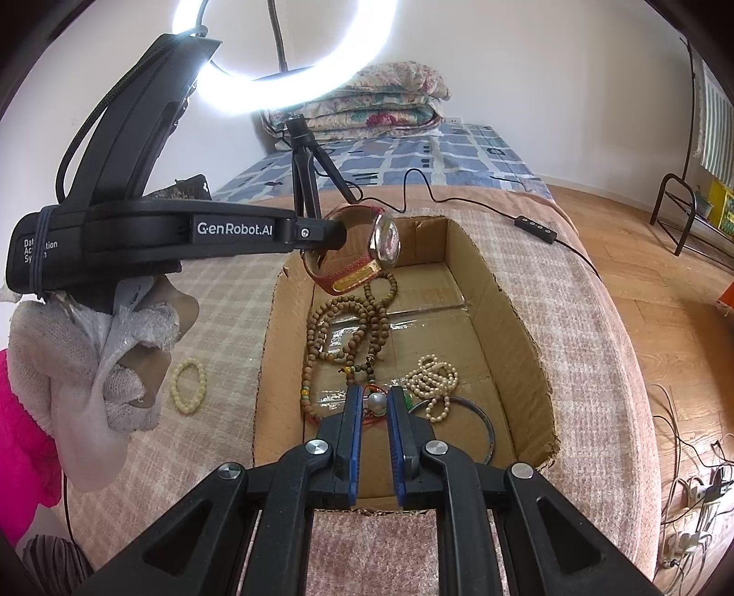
The nearer to the camera, of the spot at <327, 257> and the spot at <313, 473>, is the spot at <313, 473>.
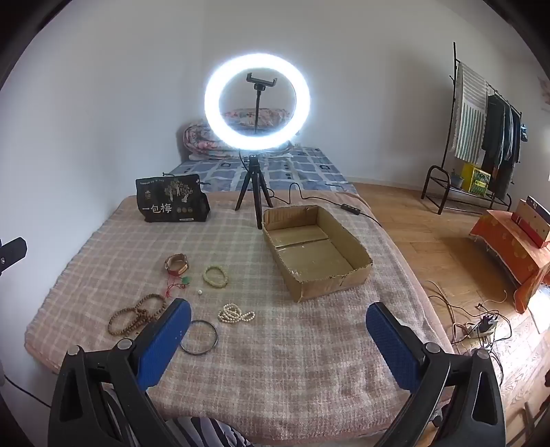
The nearer to the camera, of the spot at <170, 215> and the spot at <199, 105>, is the spot at <170, 215>.
